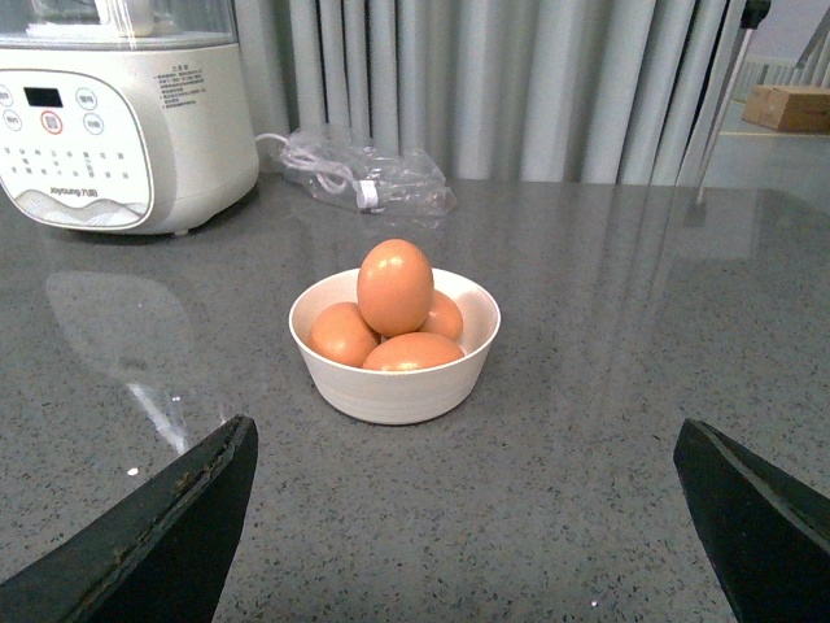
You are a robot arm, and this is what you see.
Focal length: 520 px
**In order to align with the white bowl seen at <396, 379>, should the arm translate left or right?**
That's left.

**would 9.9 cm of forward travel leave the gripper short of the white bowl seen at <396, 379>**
Yes.

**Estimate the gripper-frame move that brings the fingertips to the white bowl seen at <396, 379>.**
It's 1.8 cm to the left, 8.0 cm down and 12.4 cm forward.

